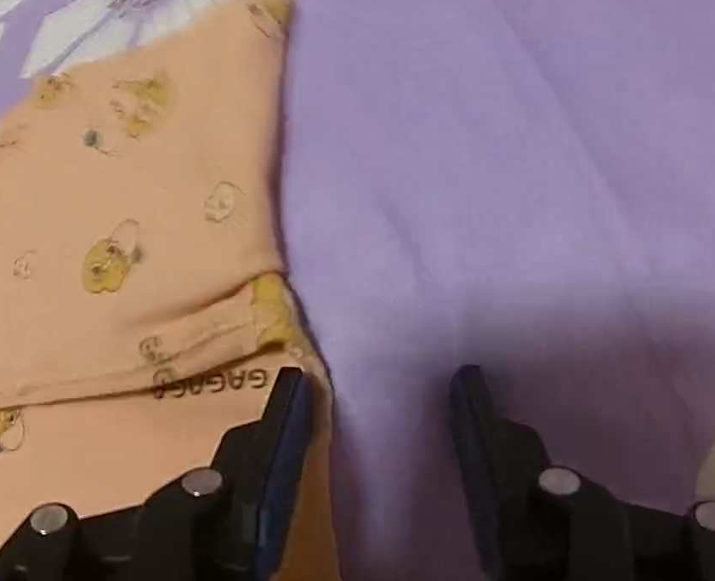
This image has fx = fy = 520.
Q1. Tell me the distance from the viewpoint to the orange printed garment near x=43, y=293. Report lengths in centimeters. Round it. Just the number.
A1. 16

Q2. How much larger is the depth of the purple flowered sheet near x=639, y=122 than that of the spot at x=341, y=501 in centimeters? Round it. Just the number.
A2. 2

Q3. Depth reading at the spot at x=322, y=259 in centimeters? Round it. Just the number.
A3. 14

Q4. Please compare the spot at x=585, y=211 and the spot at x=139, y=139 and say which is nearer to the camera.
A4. spot at x=585, y=211

